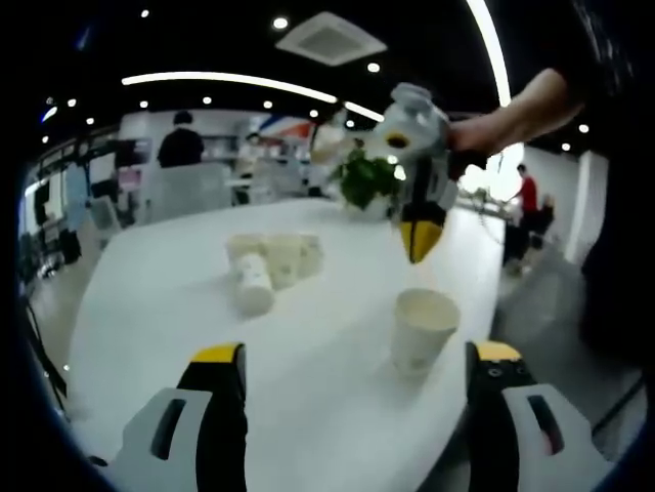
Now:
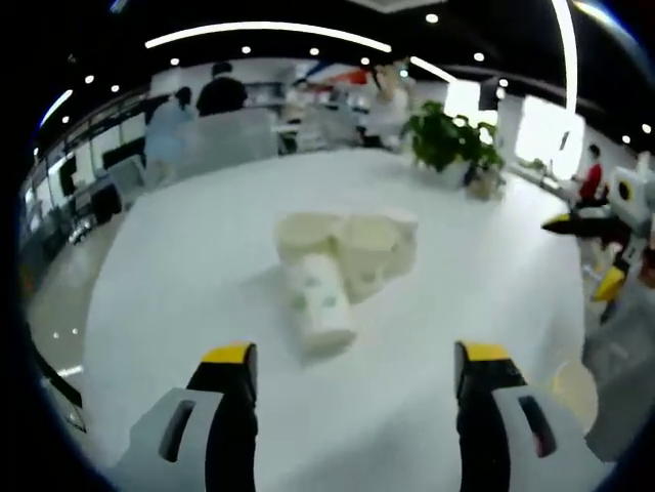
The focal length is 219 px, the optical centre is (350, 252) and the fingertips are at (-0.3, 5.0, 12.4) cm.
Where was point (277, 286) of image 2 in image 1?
[228, 283]
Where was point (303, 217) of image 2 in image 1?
[245, 235]
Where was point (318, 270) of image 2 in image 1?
[252, 260]
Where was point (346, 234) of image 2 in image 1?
[270, 241]
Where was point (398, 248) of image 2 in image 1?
[307, 253]
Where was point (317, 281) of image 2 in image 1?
[250, 266]
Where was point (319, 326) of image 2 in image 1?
[248, 284]
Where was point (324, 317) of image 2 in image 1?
[253, 281]
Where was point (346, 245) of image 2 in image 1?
[269, 246]
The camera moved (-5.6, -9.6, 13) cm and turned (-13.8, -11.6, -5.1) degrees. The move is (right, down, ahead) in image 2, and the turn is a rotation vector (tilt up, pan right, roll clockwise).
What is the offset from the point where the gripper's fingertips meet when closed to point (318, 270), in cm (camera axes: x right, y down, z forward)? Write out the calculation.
Match in image 1: (252, 260)
Lens distortion: small
Corrected for the turn = (252, 260) rotated by (13.8, 11.6, 5.1) degrees = (302, 201)
Disparity in y = 201 - 270 = -69 px
Pixels from centre = 201 - 252 = -51 px
Depth = (focal length * move down - pixels from centre * move ahead) / disparity = (219 * (-9.6) - (-51) * 13) / (-69) = (-2102.4 - (-663)) / (-69) = -1439.4 / (-69) = 20.9 cm
Right of the camera = (x - centre x) * depth / focal length = (318 - 350) * 20.9 / 219 = -3.1 cm
Down from the camera = (y - centre y) * depth / focal length = (270 - 252) * 20.9 / 219 = 1.7 cm
From the fingertips = (right, down, depth) - fingertips = (-3.1, 1.7, 20.9) - (-0.3, 5.0, 12.4) = (-2.8, -3.3, 8.5) cm
Between the fingers? no
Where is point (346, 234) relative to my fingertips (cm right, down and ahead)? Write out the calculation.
Match in image 1: (270, 241)
Lens distortion: small
Corrected for the turn = (270, 241) rotated by (13.8, 11.6, 5.1) degrees = (319, 183)
Disparity in y = 183 - 234 = -51 px
Pixels from centre = 183 - 252 = -69 px
Depth = (focal length * move down - pixels from centre * move ahead) / disparity = (219 * (-9.6) - (-69) * 13) / (-51) = (-2102.4 - (-897)) / (-51) = -1205.4 / (-51) = 23.6 cm
Right of the camera = (x - centre x) * depth / focal length = (346 - 350) * 23.6 / 219 = -0.4 cm
Down from the camera = (y - centre y) * depth / focal length = (234 - 252) * 23.6 / 219 = -1.9 cm
From the fingertips = (right, down, depth) - fingertips = (-0.4, -1.9, 23.6) - (-0.3, 5.0, 12.4) = (-0.1, -6.9, 11.2) cm
Between the fingers? no
